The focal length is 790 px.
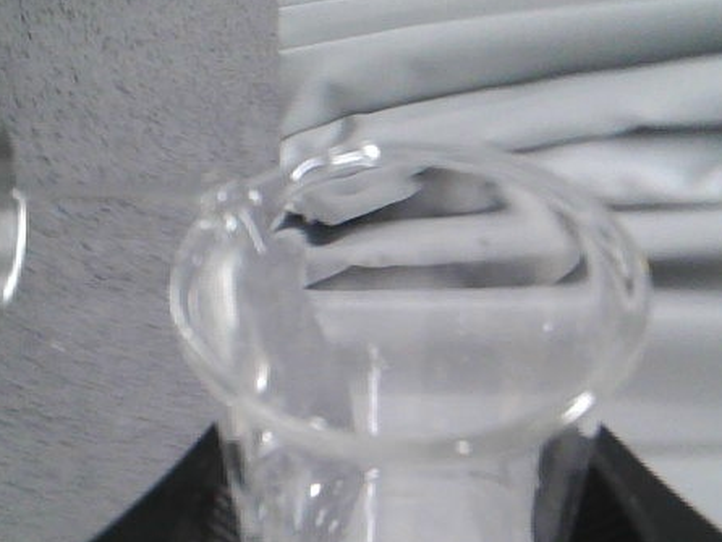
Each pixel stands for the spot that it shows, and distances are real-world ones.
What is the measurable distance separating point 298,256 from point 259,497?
2.02 inches

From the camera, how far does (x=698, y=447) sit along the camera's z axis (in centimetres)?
53.2

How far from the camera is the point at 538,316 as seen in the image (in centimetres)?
14.4

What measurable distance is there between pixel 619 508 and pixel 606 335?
0.792 ft

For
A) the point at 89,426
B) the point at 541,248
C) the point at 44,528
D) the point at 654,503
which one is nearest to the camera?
the point at 654,503

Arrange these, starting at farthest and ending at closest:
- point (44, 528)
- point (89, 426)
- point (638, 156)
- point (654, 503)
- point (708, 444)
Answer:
point (708, 444) → point (638, 156) → point (89, 426) → point (44, 528) → point (654, 503)

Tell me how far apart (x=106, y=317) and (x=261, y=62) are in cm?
23.6

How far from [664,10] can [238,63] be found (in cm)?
27.1

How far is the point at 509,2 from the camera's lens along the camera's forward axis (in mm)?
518

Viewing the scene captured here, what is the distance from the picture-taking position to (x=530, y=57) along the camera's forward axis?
0.52m

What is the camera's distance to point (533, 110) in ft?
1.65

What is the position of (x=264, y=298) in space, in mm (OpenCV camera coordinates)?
(-15, 4, 126)

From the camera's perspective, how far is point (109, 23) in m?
0.40

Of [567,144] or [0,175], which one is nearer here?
[0,175]

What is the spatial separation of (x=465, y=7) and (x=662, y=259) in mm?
212

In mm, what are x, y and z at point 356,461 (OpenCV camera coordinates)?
(0, 22, 90)

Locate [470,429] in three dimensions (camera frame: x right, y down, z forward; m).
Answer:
(0.016, 0.024, 0.118)

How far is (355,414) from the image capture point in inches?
4.82

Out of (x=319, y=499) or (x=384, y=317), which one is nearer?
(x=319, y=499)

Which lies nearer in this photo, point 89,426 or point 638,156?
point 89,426

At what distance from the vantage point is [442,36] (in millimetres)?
530

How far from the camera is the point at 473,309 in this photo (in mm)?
140

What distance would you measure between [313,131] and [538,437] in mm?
506
